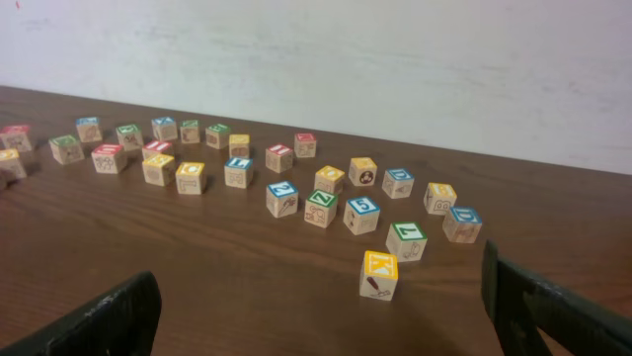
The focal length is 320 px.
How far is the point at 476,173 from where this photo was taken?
1.736 feet

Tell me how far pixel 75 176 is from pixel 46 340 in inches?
17.96

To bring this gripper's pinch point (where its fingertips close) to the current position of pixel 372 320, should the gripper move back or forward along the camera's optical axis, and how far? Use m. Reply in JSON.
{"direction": "forward", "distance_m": 0.183}

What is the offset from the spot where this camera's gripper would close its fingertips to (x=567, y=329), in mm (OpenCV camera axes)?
(52, -4, -30)

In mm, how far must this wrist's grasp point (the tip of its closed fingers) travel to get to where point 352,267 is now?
245

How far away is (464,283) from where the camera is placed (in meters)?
0.324

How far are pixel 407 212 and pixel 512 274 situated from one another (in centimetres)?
34.9

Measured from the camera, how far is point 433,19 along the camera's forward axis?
506 millimetres

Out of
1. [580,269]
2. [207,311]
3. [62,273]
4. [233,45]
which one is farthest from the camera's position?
[233,45]

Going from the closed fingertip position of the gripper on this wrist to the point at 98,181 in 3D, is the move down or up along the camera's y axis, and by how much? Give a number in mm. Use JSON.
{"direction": "up", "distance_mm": 28}

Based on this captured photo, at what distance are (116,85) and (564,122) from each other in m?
0.853

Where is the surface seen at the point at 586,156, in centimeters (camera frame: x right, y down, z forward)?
(49.1, -3.6, 57.0)

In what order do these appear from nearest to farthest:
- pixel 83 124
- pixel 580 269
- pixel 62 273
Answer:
pixel 62 273, pixel 580 269, pixel 83 124

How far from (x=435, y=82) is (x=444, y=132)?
0.095 metres

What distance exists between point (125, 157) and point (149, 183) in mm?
68

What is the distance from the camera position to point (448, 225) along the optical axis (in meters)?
0.380

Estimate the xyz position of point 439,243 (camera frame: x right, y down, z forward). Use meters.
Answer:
(0.148, 0.078, 0.373)

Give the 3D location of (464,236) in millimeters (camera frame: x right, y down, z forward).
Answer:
(177, 70, 372)

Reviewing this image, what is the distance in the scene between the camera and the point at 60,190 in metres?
0.398

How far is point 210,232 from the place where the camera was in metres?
0.356

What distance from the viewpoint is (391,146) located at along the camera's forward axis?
0.589 m

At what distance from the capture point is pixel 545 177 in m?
0.540

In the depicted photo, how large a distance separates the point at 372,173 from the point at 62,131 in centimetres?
52.1

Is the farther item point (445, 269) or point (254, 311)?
point (445, 269)

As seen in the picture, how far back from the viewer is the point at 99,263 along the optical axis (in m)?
0.306

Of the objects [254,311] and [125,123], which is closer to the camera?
[254,311]

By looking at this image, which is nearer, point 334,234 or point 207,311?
point 207,311
